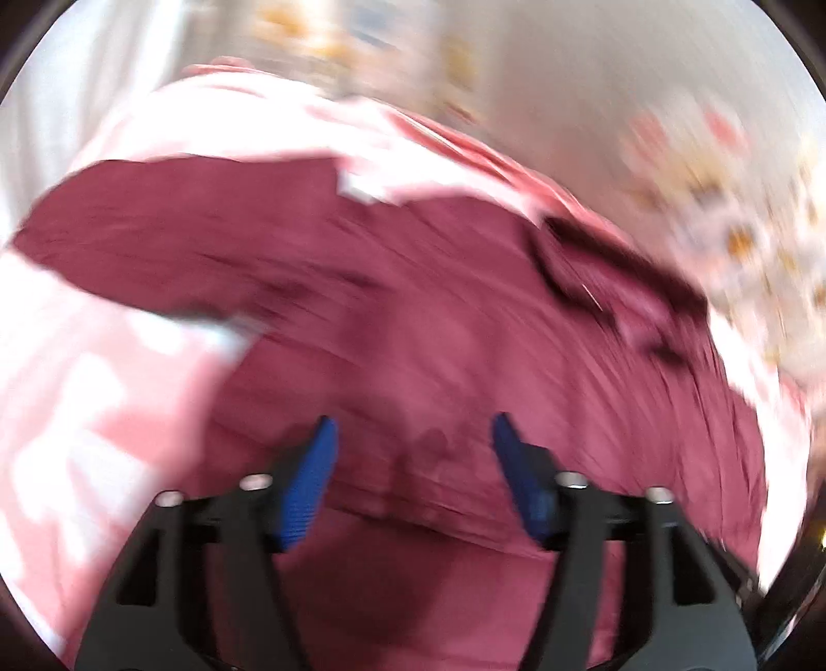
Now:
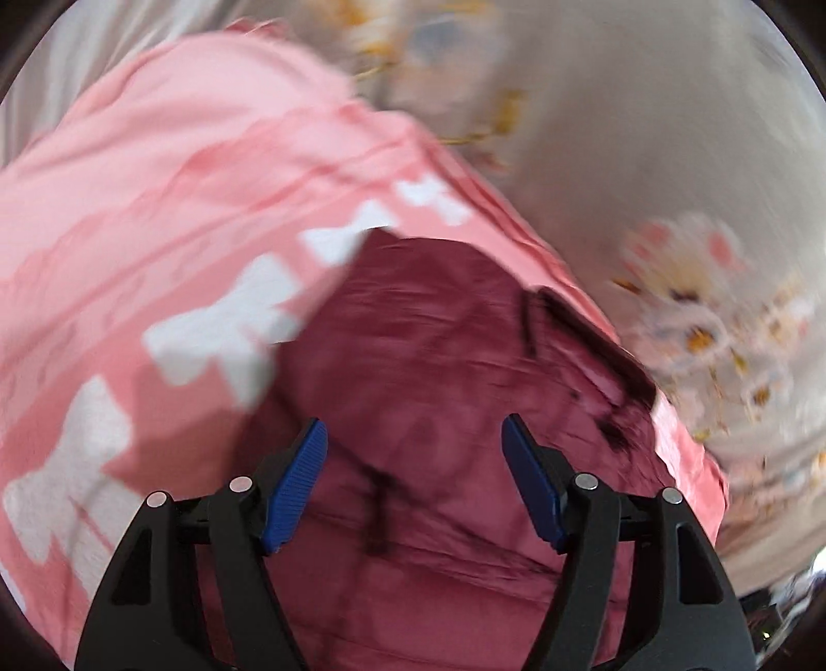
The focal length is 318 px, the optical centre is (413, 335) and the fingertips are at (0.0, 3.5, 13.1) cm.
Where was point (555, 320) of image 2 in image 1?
[569, 243]
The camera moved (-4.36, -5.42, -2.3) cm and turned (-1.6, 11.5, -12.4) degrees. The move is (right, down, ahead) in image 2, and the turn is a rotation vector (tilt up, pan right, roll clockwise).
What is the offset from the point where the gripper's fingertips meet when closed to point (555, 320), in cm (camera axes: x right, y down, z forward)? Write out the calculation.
Same point in image 1: (569, 243)
Lens distortion: too large to triangulate
Estimated depth ≈ 32.7 cm
Right of the camera ≈ 15.7 cm
Down from the camera ≈ -1.7 cm
Offset = (right, down, depth) - fingertips = (15.7, -1.7, 32.7) - (0.0, 3.5, 13.1) = (15.7, -5.2, 19.6) cm
Would the fingertips close on that exact spot? no
